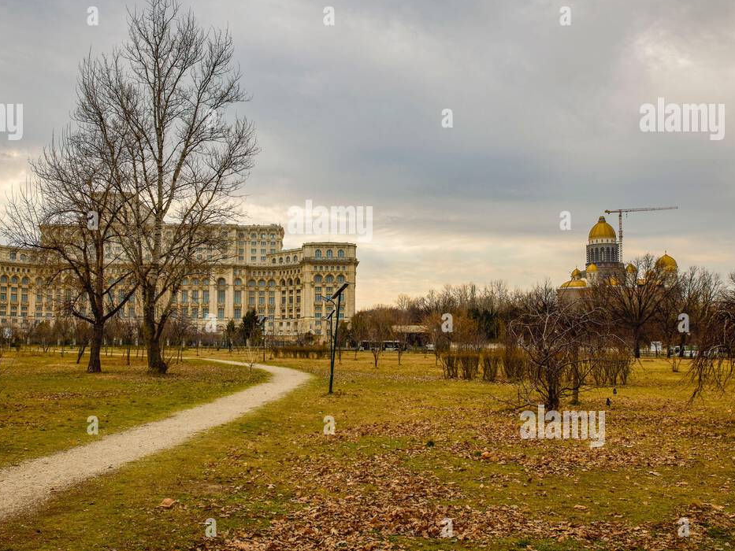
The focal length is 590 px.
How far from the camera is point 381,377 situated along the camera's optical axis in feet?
121

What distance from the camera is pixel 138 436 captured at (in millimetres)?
13949

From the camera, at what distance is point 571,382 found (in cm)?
2537

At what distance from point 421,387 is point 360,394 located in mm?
4891

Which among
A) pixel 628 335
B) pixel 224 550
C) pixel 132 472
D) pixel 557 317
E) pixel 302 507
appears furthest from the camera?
pixel 628 335

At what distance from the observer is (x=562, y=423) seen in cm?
1731

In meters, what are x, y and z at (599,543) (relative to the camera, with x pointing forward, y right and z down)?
(7.22, 2.70, 3.13)

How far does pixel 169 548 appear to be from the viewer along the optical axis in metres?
6.68

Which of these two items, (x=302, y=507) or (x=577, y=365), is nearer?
(x=302, y=507)

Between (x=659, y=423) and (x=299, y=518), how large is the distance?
13254 mm

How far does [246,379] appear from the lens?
31.8 m

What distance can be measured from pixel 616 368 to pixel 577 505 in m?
23.1

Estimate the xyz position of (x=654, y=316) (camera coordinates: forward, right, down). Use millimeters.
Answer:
(69439, 32242, 4536)

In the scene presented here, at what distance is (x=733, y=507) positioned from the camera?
888 centimetres

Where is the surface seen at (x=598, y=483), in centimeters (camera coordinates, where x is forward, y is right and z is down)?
(1034, 385, 349)

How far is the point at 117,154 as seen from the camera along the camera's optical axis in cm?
3272

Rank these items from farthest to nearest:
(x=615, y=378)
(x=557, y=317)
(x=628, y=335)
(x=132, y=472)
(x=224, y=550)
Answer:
1. (x=628, y=335)
2. (x=615, y=378)
3. (x=557, y=317)
4. (x=132, y=472)
5. (x=224, y=550)

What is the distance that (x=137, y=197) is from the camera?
32.1 m

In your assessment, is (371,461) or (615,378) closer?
(371,461)

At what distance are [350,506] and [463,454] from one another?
4.82 meters

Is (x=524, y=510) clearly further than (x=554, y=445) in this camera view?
No

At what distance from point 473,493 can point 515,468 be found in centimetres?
225

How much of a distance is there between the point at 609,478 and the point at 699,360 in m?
6.80
